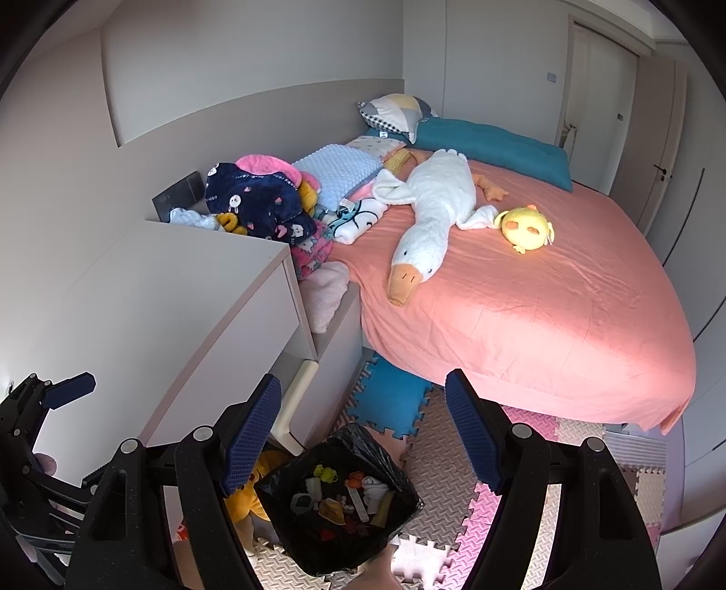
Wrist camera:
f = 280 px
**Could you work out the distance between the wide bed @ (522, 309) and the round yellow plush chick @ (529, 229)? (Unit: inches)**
approximately 12.5 inches

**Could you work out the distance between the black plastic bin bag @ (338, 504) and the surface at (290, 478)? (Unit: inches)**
approximately 7.2 inches

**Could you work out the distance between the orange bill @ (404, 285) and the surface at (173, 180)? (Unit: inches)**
approximately 27.9 inches

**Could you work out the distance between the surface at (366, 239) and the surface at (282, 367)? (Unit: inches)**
approximately 18.6 inches

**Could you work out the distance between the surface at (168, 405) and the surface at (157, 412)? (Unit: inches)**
approximately 0.7 inches

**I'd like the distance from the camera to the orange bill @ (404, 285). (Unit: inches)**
approximately 28.0 inches

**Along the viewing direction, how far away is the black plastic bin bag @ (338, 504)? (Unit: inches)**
approximately 27.8 inches

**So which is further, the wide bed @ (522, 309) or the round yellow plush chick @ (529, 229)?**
the round yellow plush chick

